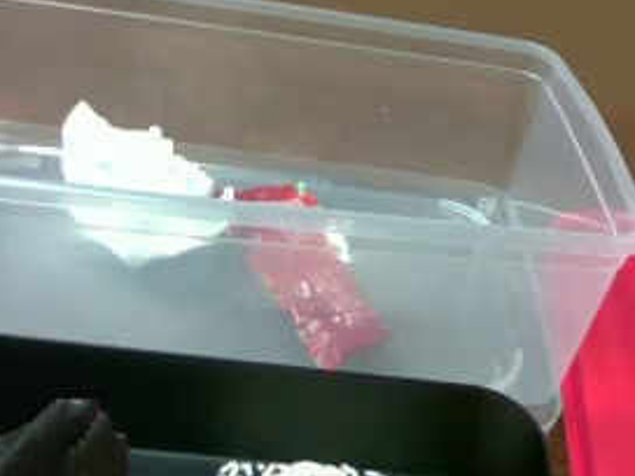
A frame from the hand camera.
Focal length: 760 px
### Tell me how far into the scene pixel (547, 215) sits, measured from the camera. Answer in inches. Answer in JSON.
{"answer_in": 14.2}

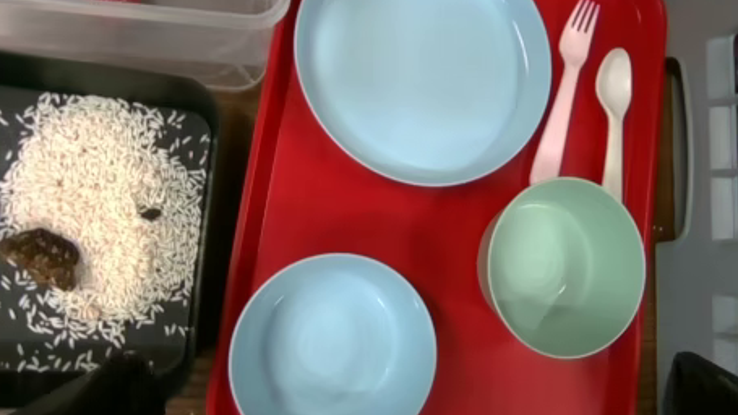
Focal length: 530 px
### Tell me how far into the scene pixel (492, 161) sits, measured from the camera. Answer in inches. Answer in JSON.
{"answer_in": 14.5}

